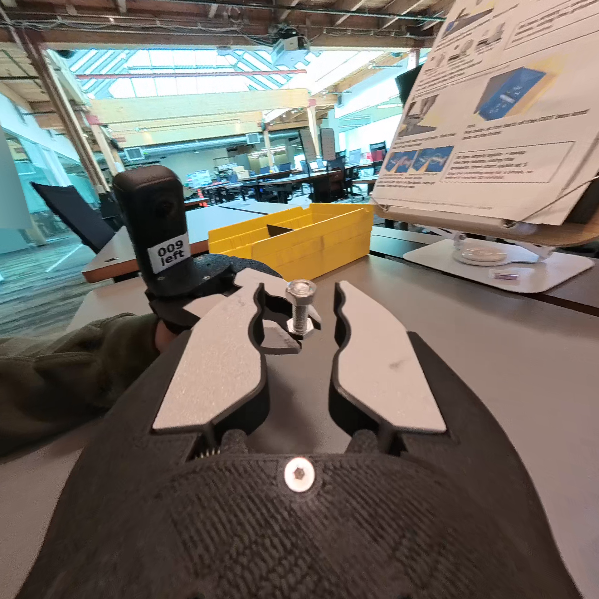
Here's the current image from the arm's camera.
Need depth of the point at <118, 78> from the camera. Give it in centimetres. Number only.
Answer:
495.7
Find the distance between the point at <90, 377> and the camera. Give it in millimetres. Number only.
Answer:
245
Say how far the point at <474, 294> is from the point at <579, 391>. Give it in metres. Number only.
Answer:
0.168
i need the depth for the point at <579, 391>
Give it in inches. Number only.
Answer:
7.9
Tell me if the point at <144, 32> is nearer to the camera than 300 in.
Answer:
yes
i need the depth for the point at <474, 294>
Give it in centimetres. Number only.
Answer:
34.6
